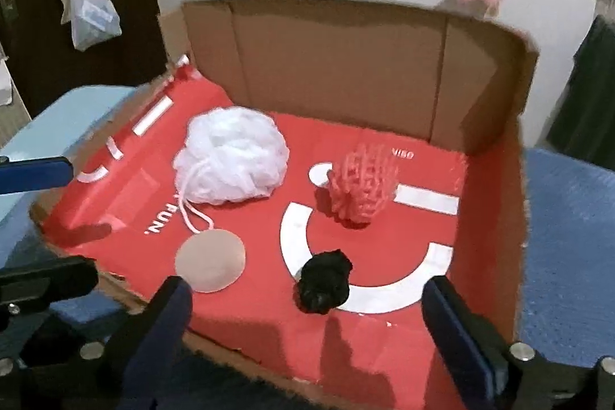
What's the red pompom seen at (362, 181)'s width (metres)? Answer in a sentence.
The width of the red pompom seen at (362, 181) is 0.063 metres.

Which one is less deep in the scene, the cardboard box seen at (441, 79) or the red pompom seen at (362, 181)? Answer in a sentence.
The nearer to the camera, of the cardboard box seen at (441, 79) and the red pompom seen at (362, 181), is the red pompom.

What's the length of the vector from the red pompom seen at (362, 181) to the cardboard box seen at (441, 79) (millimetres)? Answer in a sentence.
A straight line from the red pompom seen at (362, 181) to the cardboard box seen at (441, 79) would be 130 millimetres long.

